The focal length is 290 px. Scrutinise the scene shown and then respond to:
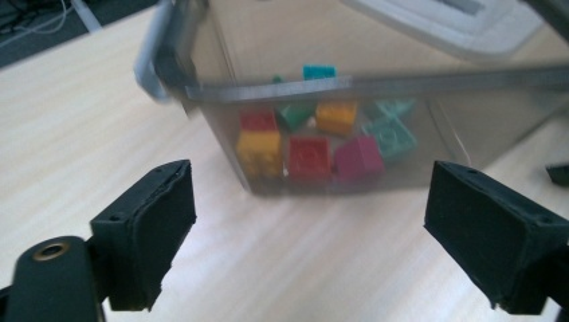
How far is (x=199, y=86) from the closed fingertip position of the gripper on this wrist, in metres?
0.062

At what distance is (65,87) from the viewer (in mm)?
327

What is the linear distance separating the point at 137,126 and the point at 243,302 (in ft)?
0.649

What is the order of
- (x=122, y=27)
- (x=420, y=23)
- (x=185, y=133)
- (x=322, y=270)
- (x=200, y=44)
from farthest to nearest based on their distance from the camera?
(x=122, y=27)
(x=420, y=23)
(x=185, y=133)
(x=322, y=270)
(x=200, y=44)

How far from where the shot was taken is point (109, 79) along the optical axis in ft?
1.086

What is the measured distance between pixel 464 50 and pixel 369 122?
0.837 feet

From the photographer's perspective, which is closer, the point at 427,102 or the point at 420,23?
the point at 427,102

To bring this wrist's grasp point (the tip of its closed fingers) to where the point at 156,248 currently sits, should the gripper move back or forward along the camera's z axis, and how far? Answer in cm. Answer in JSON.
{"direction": "back", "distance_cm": 4.1}

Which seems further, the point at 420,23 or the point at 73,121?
the point at 420,23

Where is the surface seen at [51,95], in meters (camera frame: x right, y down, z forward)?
(-0.258, -0.072, 0.320)

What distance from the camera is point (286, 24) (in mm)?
279

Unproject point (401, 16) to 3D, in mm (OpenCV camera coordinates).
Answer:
(146, -180, 360)

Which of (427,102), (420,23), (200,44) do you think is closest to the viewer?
(427,102)

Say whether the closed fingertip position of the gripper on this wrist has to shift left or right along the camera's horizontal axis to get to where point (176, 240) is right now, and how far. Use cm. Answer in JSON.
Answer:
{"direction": "left", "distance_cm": 4.1}

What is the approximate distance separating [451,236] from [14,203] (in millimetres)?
320

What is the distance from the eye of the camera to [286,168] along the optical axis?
19.5 centimetres

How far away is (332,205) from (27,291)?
0.199 metres

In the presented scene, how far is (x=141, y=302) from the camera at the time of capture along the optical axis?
0.224ft

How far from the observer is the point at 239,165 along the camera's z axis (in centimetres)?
19.4

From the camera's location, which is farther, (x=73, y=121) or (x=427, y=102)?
(x=73, y=121)

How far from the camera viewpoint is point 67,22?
5.157ft

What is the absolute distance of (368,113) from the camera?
0.461 ft

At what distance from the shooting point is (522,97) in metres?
0.134

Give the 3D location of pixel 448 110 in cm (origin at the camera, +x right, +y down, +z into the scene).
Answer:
(8.0, -2.5, 14.1)

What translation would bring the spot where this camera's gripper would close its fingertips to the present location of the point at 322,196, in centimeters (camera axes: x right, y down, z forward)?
(2.1, 2.1, 12.2)

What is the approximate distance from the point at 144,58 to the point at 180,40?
0.036m

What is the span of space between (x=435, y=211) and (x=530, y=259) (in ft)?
0.104
